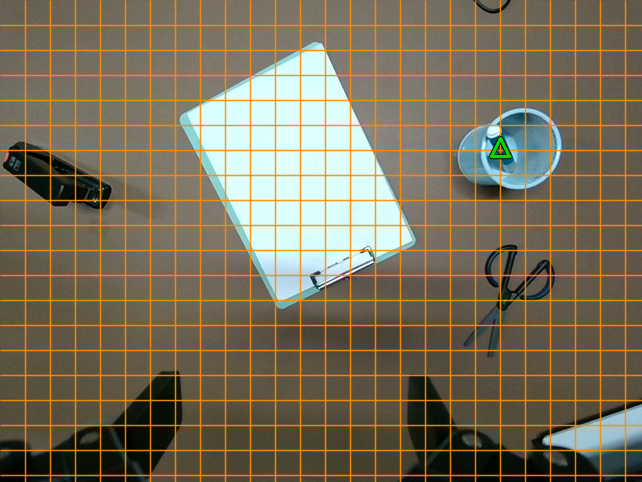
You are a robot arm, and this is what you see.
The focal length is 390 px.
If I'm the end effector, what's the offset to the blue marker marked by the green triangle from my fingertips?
Right 0.220 m, up 0.137 m and forward 0.303 m
